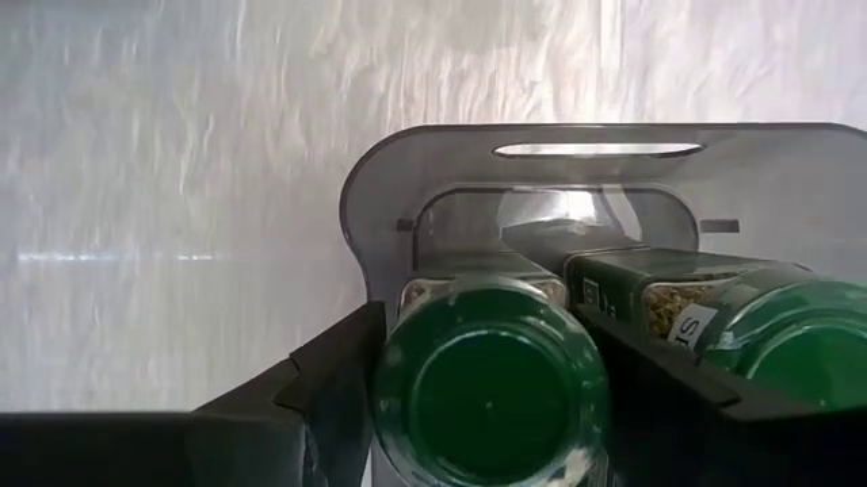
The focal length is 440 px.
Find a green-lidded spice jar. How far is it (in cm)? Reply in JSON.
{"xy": [489, 399], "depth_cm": 7.8}
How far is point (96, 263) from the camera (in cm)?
20.9
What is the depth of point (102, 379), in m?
0.212
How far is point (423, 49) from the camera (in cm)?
19.5
